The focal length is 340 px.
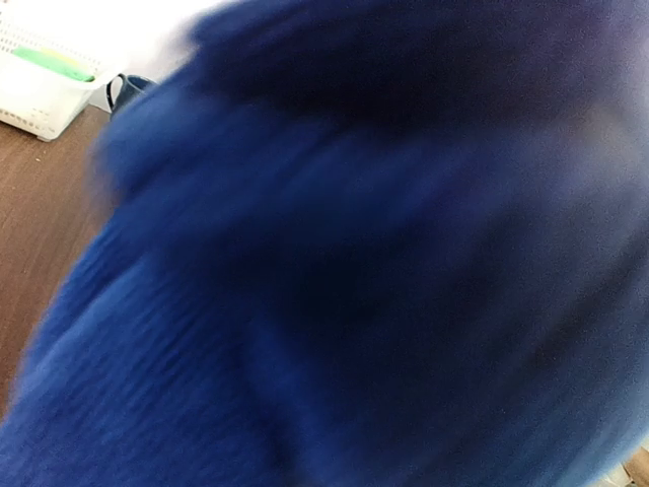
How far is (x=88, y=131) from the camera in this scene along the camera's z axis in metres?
0.417

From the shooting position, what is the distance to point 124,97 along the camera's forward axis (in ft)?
1.462

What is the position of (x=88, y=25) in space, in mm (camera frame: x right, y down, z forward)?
(-469, -437, 436)

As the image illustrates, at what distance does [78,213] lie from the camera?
301 mm

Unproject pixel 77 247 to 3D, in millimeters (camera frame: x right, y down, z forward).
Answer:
(-252, -7, 272)

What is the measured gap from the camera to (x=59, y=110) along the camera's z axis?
0.305 meters

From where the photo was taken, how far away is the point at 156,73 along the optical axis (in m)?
0.547

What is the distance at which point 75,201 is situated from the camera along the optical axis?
30.9 centimetres

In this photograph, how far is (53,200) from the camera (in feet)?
0.930

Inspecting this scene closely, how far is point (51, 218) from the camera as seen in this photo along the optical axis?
26.7cm

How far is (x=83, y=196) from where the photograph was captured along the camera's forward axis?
32.4cm

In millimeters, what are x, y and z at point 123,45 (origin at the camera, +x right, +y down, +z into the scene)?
(-405, -403, 488)
